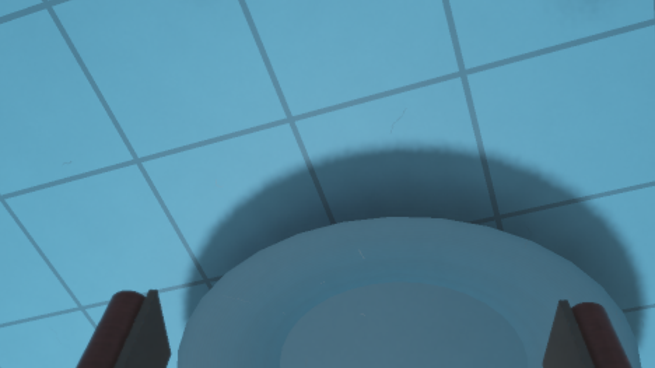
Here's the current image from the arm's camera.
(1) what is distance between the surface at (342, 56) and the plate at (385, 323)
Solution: ~108 millimeters
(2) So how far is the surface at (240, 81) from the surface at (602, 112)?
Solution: I'd say 112 millimeters.
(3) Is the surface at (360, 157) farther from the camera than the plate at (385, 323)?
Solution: No.
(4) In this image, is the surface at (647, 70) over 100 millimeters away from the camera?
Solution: Yes.
